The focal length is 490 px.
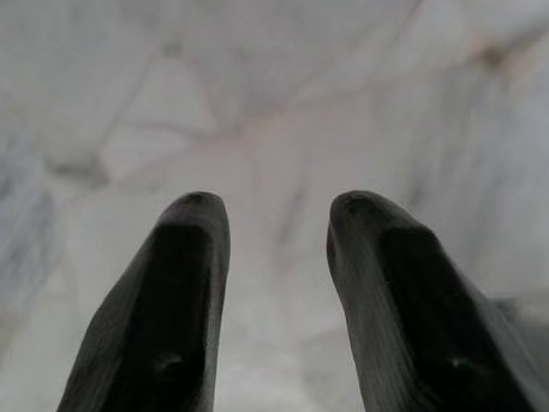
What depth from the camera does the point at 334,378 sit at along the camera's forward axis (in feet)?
2.288

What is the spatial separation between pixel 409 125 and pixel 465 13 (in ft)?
0.667

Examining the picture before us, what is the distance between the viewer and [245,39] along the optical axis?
2.557 feet

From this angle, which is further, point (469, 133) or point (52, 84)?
point (52, 84)

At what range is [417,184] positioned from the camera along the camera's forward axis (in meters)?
0.688

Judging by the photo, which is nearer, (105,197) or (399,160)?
(399,160)

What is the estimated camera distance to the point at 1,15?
82.8 cm

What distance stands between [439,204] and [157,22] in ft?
1.756

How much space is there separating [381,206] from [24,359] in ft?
2.856

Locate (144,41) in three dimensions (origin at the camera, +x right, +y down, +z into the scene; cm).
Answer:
(-22.0, -27.9, 79.3)

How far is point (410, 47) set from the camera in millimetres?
736

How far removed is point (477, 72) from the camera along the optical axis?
2.303 feet

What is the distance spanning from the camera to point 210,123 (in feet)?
2.533

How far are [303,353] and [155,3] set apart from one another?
0.612 meters

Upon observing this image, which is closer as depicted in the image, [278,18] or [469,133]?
[469,133]

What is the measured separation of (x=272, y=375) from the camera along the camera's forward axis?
0.710m

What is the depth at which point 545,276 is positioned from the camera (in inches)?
25.86

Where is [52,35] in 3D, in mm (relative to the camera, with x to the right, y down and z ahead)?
(-393, -301, 813)

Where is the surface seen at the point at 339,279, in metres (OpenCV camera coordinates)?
(0.012, 0.014, 0.096)

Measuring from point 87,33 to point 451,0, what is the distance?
60.1 centimetres

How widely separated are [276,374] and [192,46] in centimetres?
52.9
